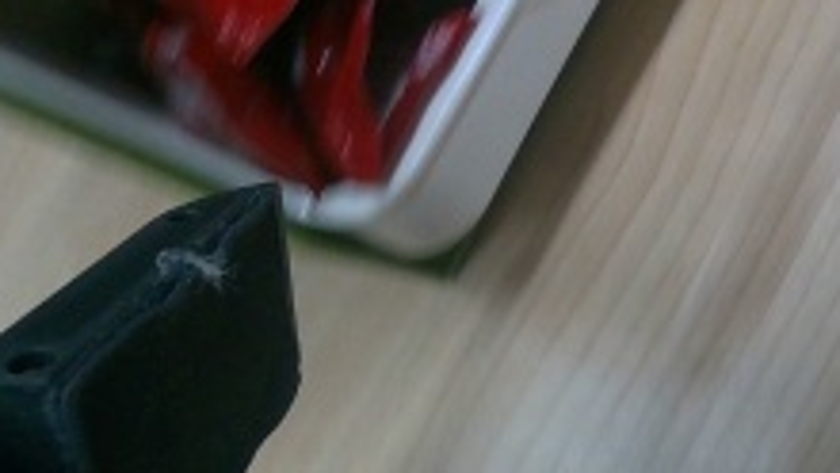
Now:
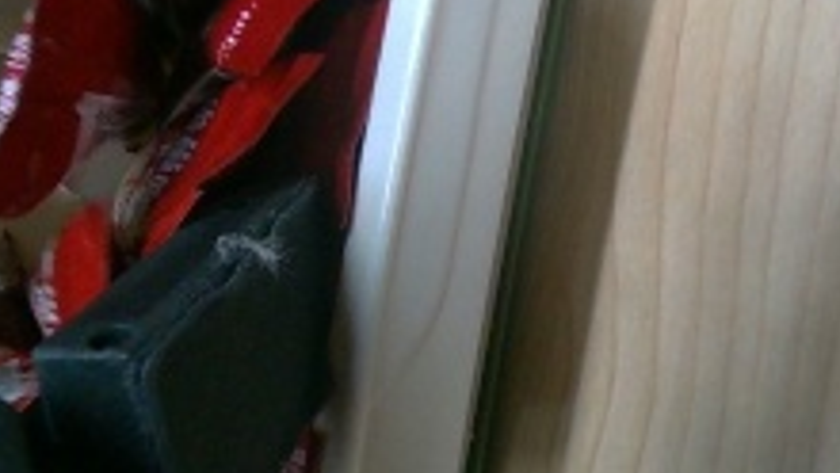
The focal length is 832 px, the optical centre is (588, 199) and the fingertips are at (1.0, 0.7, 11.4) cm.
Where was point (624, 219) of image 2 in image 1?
[672, 41]
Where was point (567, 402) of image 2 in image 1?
[578, 171]
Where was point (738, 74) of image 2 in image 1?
out of view
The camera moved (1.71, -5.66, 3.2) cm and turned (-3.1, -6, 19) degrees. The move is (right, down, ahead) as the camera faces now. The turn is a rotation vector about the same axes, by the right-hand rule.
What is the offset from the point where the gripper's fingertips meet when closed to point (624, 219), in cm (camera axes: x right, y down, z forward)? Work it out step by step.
Match in image 1: (672, 41)
Lens distortion: small
With the camera's turn undone = (672, 41) rotated by (3.1, 6, -19) degrees = (696, -42)
Parallax in y = -42 − 219 = -261 px
Pixels from centre = -42 − 199 = -241 px
Depth = (focal length × move down − pixels from centre × move ahead) / parallax = (832 × (-5.66) − (-241) × 3.2) / (-261) = (-4709.12 − (-771.2)) / (-261) = -3937.92 / (-261) = 15.1 cm
Right of the camera = (x − centre x) × depth / focal length = (624 − 588) × 15.1 / 832 = 0.7 cm
Down from the camera = (y − centre y) × depth / focal length = (219 − 199) × 15.1 / 832 = 0.4 cm
Offset = (right, down, depth) − fingertips = (0.7, 0.4, 15.1) − (1.0, 0.7, 11.4) = (-0.3, -0.3, 3.7) cm
Is that point where the fingertips would close? no
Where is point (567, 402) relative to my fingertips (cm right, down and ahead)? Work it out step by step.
Match in image 1: (578, 171)
Lens distortion: small
With the camera's turn undone = (578, 171) rotated by (3.1, 6, -19) degrees = (648, 117)
Parallax in y = 117 − 402 = -285 px
Pixels from centre = 117 − 199 = -82 px
Depth = (focal length × move down − pixels from centre × move ahead) / parallax = (832 × (-5.66) − (-82) × 3.2) / (-285) = (-4709.12 − (-262.4)) / (-285) = -4446.72 / (-285) = 15.6 cm
Right of the camera = (x − centre x) × depth / focal length = (567 − 588) × 15.6 / 832 = -0.4 cm
Down from the camera = (y − centre y) × depth / focal length = (402 − 199) × 15.6 / 832 = 3.8 cm
Offset = (right, down, depth) − fingertips = (-0.4, 3.8, 15.6) − (1.0, 0.7, 11.4) = (-1.4, 3.1, 4.2) cm
Is that point where the fingertips would close? no
